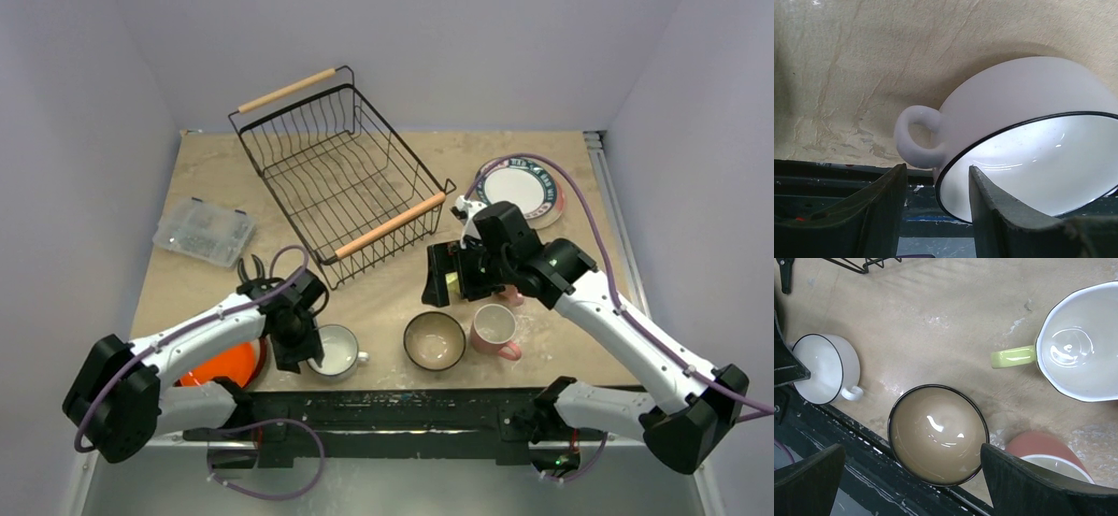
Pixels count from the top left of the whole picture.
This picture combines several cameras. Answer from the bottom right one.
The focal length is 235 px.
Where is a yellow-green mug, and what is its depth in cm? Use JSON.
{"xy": [1086, 343], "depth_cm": 25.3}
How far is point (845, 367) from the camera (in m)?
0.336
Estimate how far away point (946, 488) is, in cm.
34.9
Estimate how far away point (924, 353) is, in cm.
33.5
